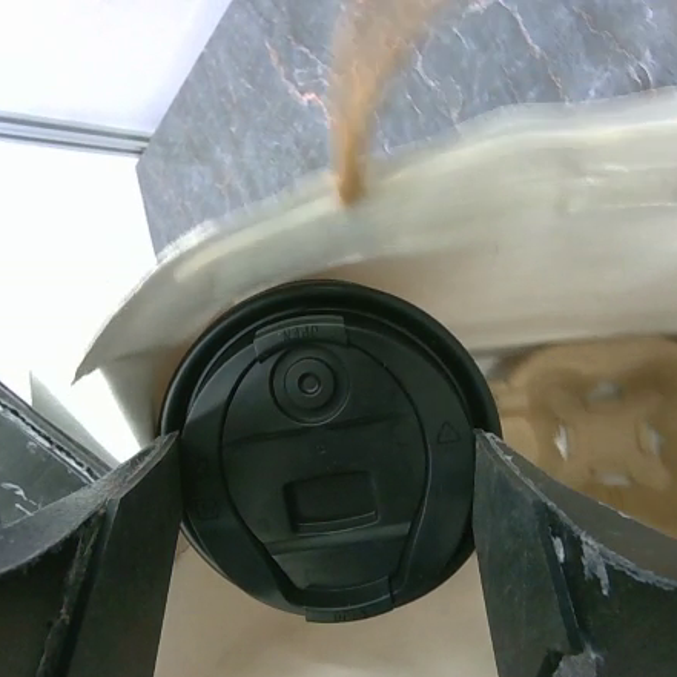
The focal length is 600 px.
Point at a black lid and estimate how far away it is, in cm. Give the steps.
Location: (324, 406)
Edges: (286, 610), (363, 288)
Apparent span = √((363 - 286)² + (610 - 288)²) = 331 px
True span ≈ 8.0 cm
Distance from the camera = focal length · true span / apparent span = 600 · 8.0 / 331 = 14.5 cm
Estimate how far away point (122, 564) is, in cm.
10.3
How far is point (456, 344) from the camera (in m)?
0.15
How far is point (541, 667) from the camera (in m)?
0.10
